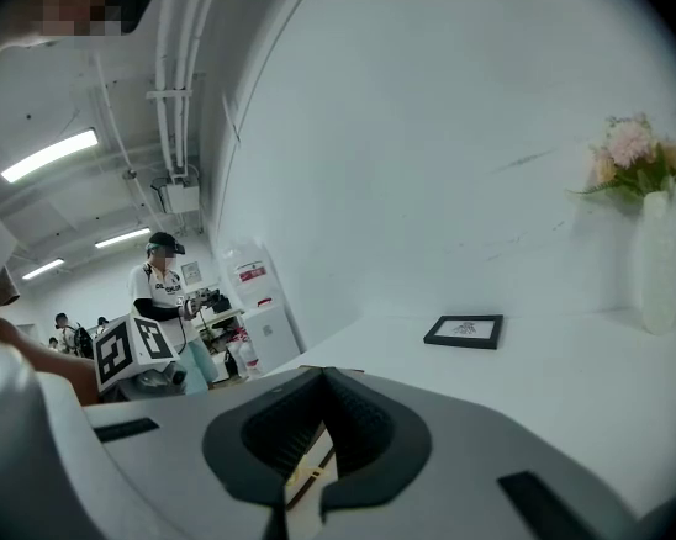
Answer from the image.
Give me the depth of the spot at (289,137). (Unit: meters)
0.749

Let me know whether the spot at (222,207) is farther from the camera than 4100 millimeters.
No.

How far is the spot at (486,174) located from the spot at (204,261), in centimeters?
529.7

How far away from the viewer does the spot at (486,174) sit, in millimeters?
306

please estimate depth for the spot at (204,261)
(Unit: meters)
4.086

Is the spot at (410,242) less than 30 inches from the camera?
Yes.

